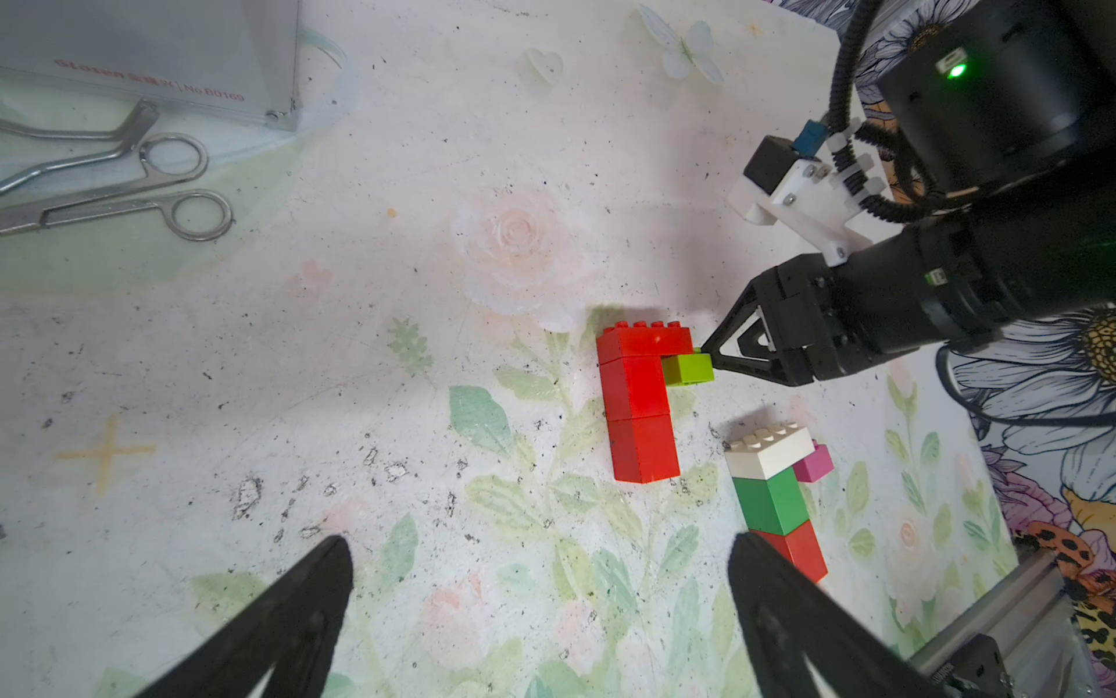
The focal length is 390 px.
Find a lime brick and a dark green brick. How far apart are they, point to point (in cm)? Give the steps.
Lime brick: at (687, 369), depth ~ 27.8 cm
Dark green brick: at (773, 505), depth ~ 28.9 cm
Difference across the image ~ 11.6 cm
Depth difference = 28.9 - 27.8 = 1.1 cm
Straight-line distance = sqrt(difference across the image**2 + depth difference**2) = sqrt(11.6**2 + 1.1**2) = 11.7 cm
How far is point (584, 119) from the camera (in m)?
0.345
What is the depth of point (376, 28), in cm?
28.5
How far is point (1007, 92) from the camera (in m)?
0.142
